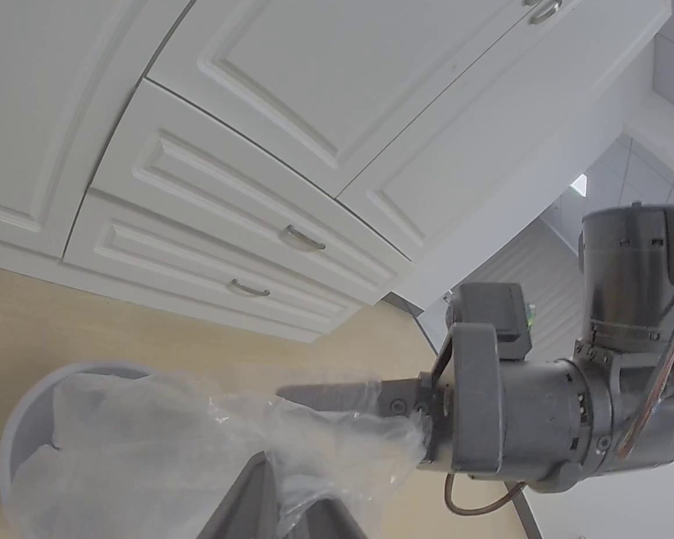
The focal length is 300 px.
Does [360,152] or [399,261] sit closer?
[360,152]

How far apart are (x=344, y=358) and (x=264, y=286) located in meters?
0.582

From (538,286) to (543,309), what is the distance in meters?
0.426

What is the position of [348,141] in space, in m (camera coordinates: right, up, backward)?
(0.025, 0.227, -0.523)

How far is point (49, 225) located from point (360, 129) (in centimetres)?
56.1

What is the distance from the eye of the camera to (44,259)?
395 mm

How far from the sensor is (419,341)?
2173 millimetres

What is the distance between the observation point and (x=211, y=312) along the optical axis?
0.703 metres

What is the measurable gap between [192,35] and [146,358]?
56.9cm

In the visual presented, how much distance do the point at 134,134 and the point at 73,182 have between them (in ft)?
0.423

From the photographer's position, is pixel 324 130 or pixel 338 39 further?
pixel 324 130

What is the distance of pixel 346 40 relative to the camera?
0.394 meters

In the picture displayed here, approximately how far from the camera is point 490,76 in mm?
530

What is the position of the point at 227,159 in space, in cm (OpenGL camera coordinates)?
(-16.4, 17.5, -43.5)

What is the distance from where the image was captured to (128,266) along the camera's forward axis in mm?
494

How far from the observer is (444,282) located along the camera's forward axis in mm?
2352

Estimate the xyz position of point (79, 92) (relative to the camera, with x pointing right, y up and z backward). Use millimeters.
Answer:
(-317, 245, -273)

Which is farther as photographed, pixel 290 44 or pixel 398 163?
pixel 398 163

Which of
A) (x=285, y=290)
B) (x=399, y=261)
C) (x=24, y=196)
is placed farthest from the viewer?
(x=399, y=261)

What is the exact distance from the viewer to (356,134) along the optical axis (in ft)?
1.701

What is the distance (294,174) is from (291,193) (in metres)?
0.037

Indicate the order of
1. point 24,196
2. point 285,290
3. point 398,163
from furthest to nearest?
1. point 285,290
2. point 398,163
3. point 24,196

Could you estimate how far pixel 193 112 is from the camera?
0.365 metres
